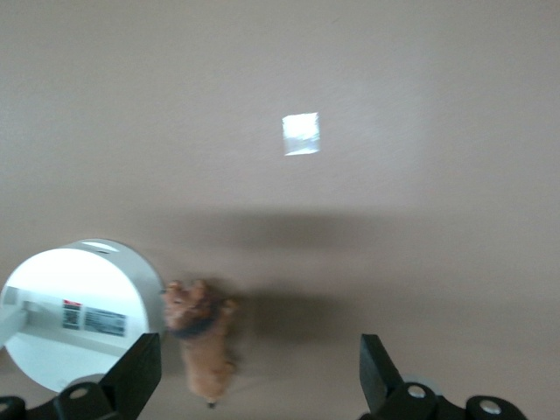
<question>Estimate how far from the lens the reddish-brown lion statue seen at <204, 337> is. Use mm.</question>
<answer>228 mm.</answer>
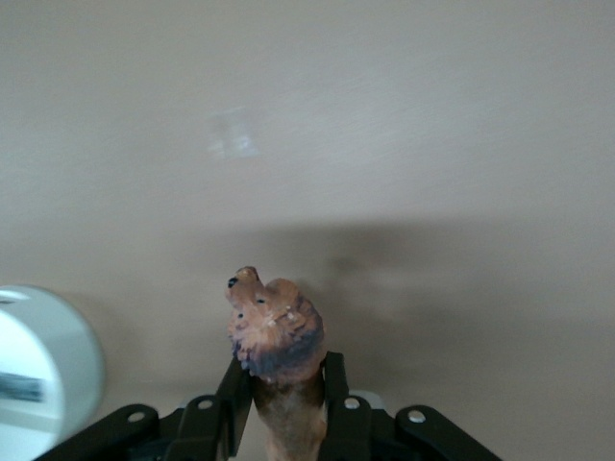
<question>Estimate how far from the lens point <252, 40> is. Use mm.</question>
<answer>214 mm.</answer>
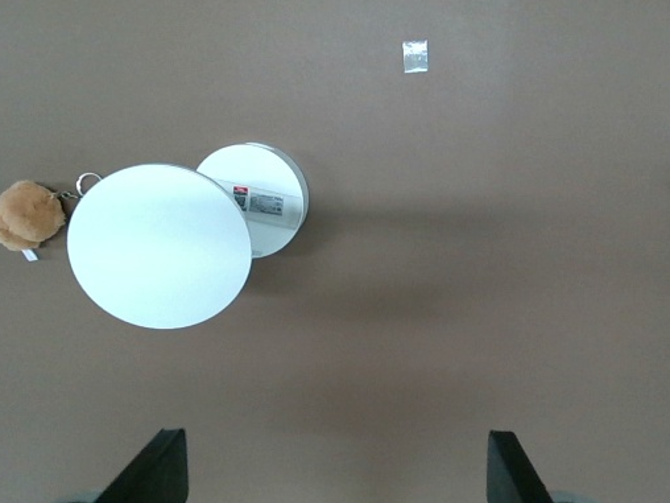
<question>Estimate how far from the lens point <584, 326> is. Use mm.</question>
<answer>563 mm.</answer>
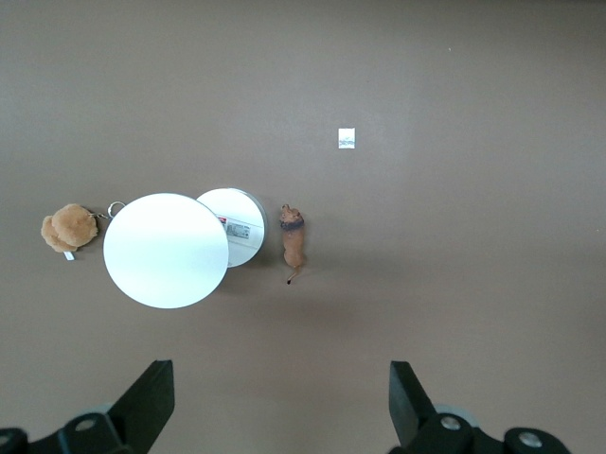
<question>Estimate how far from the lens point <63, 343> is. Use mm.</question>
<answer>605 mm.</answer>
